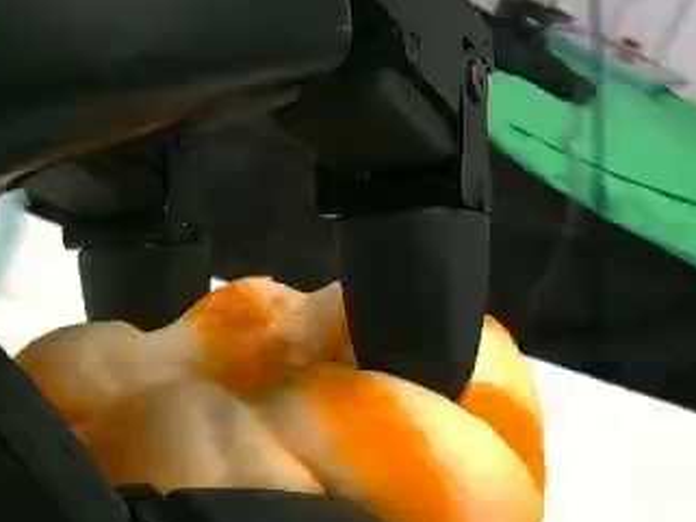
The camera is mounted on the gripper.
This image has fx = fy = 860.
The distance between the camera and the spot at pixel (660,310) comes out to 745 mm.
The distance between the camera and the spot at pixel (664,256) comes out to 725 mm.
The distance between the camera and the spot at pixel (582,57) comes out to 1214 mm.
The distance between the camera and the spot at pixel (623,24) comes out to 1929 mm.
